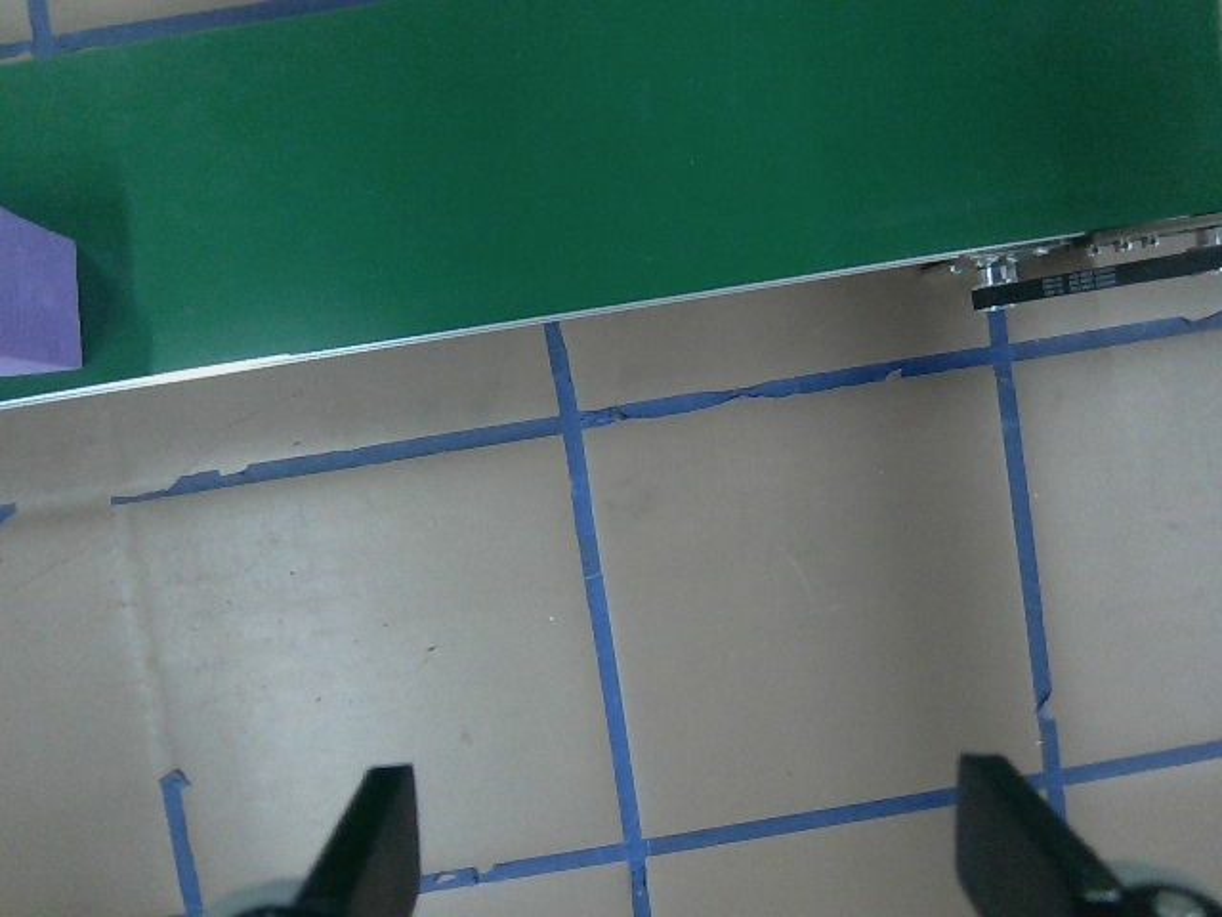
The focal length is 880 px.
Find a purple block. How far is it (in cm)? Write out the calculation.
Position in the image: (41, 316)
Opposite edges: (41, 228), (41, 371)
Size in pixels = 371 - 228 = 143 px
Real size ≈ 6.2 cm
Depth = focal length · real size / size in pixels = 880 · 6.2 / 143 = 38.2 cm
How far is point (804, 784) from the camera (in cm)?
49.3
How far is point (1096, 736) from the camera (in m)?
0.496
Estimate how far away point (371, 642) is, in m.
0.481
